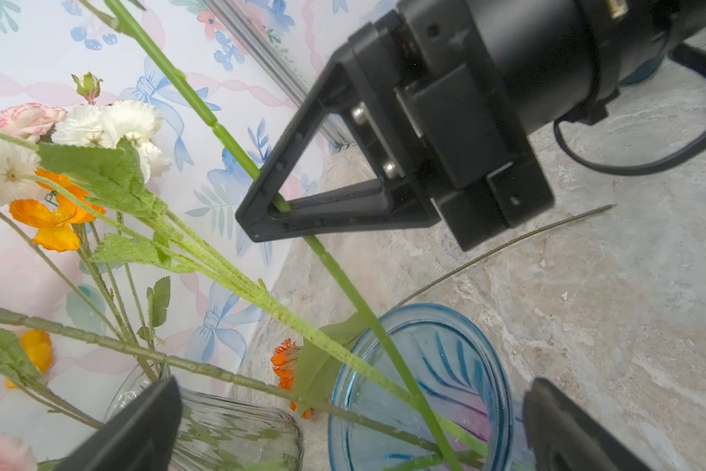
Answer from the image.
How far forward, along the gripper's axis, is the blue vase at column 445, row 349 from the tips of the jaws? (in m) 0.08 m from the fingertips.
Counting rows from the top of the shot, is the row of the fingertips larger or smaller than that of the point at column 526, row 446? The row number is smaller for the fingertips.
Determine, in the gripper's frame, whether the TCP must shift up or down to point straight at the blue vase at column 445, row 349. It's down.
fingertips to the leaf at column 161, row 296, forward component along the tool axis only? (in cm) Around 25 cm to go.
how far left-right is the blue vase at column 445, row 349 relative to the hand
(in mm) About 53 mm right, I think.
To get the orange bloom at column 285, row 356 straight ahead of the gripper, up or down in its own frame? Go down.
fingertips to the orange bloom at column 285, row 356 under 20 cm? no
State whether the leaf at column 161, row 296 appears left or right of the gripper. Left, no doubt.
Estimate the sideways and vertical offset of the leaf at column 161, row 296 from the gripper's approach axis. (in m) Move 0.21 m left and 0.19 m down.
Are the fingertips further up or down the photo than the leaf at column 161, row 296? In the photo, the fingertips appear further down.
